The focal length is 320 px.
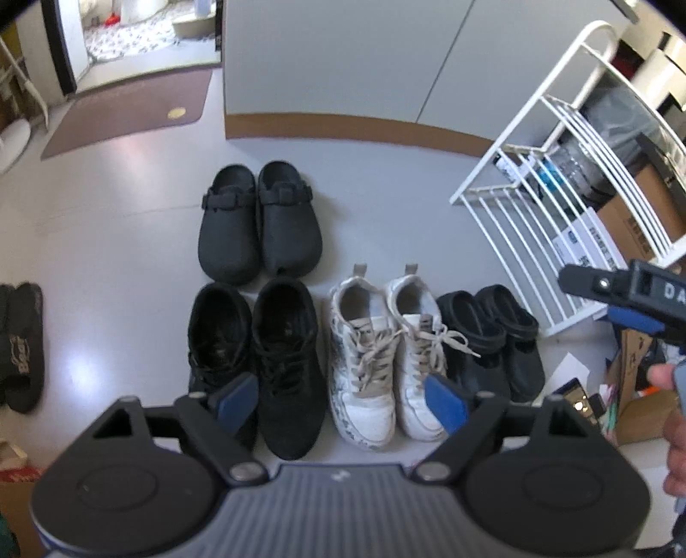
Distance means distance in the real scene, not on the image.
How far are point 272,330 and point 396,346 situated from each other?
7.57 inches

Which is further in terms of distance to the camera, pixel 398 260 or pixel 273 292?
pixel 398 260

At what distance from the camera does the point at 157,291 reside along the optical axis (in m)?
0.508

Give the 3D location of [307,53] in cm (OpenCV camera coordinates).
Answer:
(-6.9, -50.3, 49.9)

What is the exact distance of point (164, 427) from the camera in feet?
0.261

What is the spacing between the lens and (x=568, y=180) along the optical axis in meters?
0.812

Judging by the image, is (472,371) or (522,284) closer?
(472,371)

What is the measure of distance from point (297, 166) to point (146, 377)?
0.551 metres

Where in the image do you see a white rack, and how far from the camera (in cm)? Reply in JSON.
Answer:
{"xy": [553, 180], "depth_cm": 61.2}

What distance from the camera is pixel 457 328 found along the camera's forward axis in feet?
1.713

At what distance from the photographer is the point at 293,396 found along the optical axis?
423mm

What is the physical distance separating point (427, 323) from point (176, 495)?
476mm

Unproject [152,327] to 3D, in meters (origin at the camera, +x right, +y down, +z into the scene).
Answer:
(-0.330, 0.048, 0.482)

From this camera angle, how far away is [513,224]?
0.752 meters

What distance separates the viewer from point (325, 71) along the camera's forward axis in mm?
547

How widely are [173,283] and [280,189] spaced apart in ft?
0.852

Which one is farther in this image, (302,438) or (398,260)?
(398,260)

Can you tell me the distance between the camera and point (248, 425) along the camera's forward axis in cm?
41.4
